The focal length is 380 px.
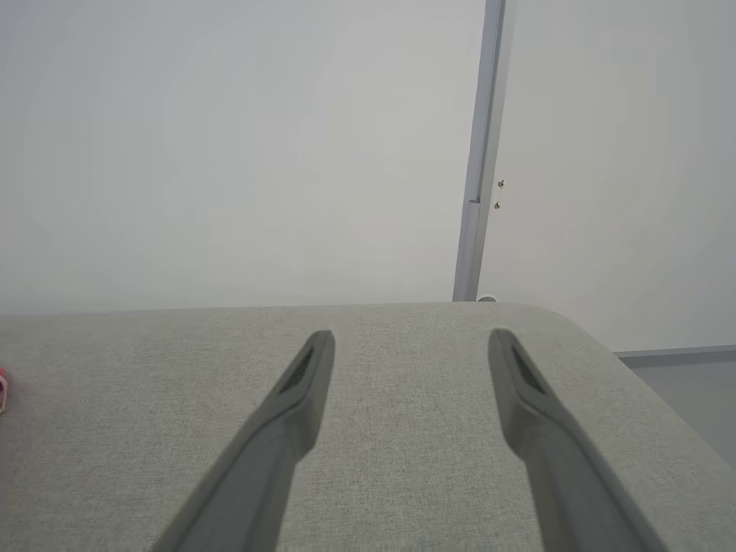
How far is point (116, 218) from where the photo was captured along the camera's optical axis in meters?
0.56

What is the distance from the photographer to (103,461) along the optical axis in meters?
0.25

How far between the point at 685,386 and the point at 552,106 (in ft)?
2.44

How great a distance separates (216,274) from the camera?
2.005 ft

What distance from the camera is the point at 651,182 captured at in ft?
2.23

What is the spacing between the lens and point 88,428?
0.28 metres

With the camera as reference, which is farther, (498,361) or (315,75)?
(315,75)

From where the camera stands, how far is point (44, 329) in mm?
409

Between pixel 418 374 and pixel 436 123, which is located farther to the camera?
pixel 436 123

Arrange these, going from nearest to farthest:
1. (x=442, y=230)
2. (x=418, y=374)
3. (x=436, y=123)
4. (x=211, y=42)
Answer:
1. (x=418, y=374)
2. (x=211, y=42)
3. (x=436, y=123)
4. (x=442, y=230)

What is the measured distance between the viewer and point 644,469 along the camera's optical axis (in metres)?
0.24

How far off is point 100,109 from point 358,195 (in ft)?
1.14

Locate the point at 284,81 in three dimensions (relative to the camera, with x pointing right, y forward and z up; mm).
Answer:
(-110, 511, 257)

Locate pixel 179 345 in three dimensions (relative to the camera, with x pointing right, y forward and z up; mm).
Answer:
(-178, 376, -66)

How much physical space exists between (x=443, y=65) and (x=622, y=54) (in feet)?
1.07

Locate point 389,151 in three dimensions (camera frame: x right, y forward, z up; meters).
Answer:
(0.032, 0.562, 0.184)

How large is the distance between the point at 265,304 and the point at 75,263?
272 mm

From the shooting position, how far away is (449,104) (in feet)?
1.78

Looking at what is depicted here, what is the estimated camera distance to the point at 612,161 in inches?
25.84

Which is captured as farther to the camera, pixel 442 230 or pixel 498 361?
pixel 442 230

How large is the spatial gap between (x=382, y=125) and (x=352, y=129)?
4.3cm

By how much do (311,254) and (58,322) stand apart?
0.32m

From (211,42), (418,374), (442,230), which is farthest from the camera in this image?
(442,230)
